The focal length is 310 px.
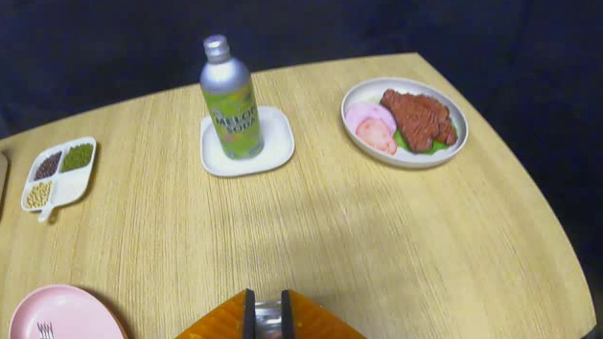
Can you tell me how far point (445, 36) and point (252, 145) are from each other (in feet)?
1.97

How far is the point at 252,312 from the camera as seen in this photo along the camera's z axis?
11.7cm

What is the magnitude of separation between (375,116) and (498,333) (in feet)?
1.24

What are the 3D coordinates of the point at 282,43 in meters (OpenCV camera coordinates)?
(-0.035, -0.308, 0.620)

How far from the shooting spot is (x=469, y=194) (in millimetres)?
373

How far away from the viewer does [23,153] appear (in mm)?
488

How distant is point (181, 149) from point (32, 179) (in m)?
0.31

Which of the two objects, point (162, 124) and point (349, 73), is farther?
point (349, 73)

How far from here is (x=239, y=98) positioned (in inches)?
13.73

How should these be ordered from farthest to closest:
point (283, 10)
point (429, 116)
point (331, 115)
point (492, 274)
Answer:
1. point (283, 10)
2. point (331, 115)
3. point (429, 116)
4. point (492, 274)

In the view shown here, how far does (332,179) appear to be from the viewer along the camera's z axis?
1.329 feet

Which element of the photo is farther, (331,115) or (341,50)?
(341,50)

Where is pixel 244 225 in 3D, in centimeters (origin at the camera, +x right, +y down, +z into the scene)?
(-6.7, 7.7, 36.7)

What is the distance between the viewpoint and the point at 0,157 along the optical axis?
42.5cm

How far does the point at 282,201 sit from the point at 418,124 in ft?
0.75

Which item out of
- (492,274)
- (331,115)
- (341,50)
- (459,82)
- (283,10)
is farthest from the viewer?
(459,82)

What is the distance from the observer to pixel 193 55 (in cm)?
60.0

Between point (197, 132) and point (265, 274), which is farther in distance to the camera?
point (197, 132)

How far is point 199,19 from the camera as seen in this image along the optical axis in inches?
21.09

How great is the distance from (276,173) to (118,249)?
0.24 metres

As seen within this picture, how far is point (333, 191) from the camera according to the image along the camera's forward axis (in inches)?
15.48

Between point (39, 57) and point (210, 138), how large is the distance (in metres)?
0.52

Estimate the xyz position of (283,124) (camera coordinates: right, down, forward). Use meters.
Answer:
(-0.027, -0.080, 0.473)
